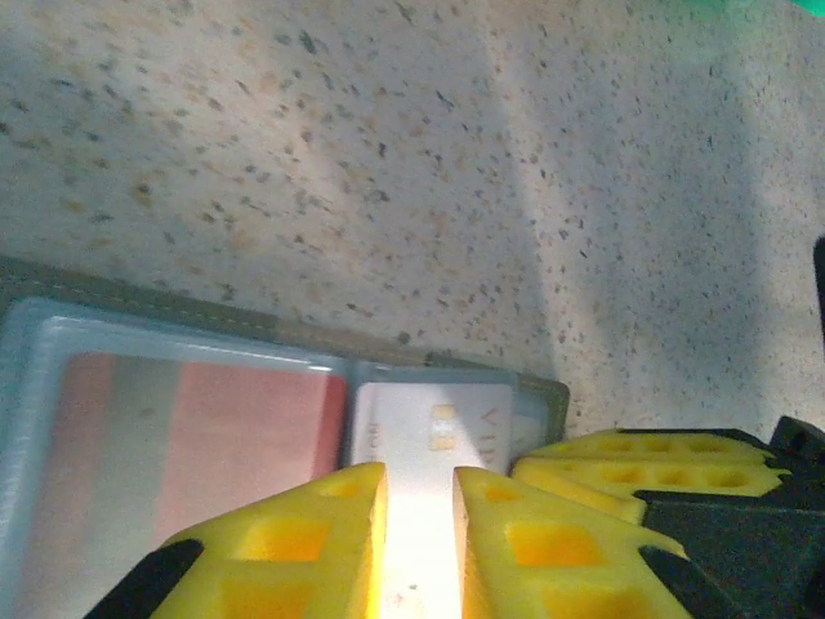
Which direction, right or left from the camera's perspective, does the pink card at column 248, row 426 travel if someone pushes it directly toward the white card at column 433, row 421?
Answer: right
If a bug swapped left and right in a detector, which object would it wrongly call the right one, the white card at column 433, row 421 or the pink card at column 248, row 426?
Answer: the pink card
